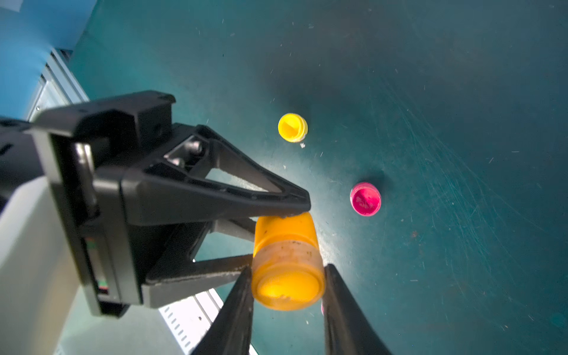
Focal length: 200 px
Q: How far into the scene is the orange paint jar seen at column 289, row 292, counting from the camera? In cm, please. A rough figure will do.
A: It's 9 cm away.
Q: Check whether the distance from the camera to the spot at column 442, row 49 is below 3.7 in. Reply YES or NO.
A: NO
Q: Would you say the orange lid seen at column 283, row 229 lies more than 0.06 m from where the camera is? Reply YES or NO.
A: YES
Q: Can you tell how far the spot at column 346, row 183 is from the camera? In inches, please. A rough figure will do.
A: Estimated at 10 in.
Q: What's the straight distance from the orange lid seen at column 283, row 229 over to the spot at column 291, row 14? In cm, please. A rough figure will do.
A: It comes to 28 cm.
